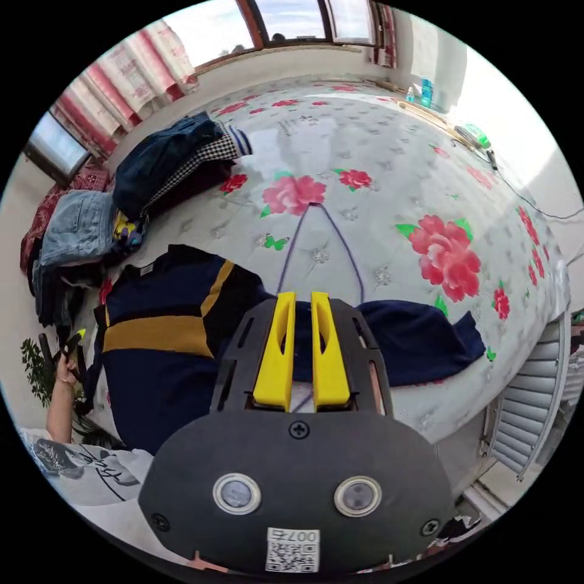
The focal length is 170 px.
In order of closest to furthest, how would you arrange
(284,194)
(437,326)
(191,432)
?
1. (191,432)
2. (437,326)
3. (284,194)

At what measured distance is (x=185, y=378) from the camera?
29.5 cm

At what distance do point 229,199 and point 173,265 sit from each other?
0.24 m

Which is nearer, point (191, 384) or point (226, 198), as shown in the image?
point (191, 384)

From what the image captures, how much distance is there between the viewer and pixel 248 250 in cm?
36.3

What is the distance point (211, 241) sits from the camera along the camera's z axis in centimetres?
38.7

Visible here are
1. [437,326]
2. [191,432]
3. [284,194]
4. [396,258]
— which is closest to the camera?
[191,432]

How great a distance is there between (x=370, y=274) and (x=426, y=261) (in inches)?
5.63

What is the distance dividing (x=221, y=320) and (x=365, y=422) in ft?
1.07

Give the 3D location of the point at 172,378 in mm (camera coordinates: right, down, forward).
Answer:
(-266, 181, 296)

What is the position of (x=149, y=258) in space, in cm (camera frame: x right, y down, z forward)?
(-45.9, -12.1, 42.3)

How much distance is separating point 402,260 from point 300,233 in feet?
0.74

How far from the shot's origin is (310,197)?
14.83 inches

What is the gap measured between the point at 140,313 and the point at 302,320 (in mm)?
460

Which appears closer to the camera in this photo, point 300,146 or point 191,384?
point 191,384

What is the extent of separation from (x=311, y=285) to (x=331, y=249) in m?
0.09

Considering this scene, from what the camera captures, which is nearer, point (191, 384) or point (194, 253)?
point (191, 384)

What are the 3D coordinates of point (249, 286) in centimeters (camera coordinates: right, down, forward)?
(-8.5, -2.1, 33.0)

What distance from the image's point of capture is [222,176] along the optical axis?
420 millimetres

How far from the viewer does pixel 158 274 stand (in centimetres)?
39.4

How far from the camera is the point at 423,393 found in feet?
0.78

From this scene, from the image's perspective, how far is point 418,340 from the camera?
26.0cm

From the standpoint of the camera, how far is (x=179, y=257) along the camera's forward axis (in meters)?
0.38
